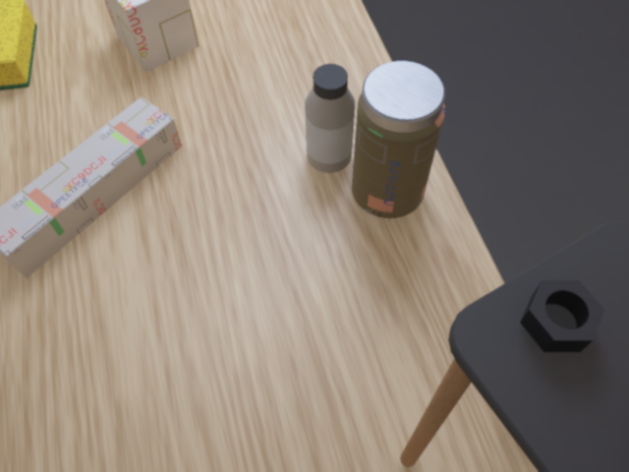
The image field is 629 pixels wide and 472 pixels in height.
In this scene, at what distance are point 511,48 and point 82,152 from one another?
4.434ft

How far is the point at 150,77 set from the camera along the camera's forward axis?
0.660 meters

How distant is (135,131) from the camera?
1.859 feet

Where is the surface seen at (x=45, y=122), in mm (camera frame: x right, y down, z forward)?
(-280, -118, 628)

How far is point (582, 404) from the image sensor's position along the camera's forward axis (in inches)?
9.18

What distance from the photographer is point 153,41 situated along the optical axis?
640 millimetres

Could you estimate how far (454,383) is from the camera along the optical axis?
10.97 inches

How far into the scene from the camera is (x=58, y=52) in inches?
26.84

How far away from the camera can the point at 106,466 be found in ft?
1.486

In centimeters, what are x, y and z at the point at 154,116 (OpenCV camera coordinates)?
(-15.2, -11.4, 57.6)

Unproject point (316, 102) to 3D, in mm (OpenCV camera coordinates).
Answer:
(2, -115, 522)

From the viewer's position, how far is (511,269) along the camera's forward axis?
1.269m

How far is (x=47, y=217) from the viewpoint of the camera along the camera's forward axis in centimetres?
51.8

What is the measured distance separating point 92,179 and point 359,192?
239 millimetres

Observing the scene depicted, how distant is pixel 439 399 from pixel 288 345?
0.212 m

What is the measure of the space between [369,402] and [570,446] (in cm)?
26.1
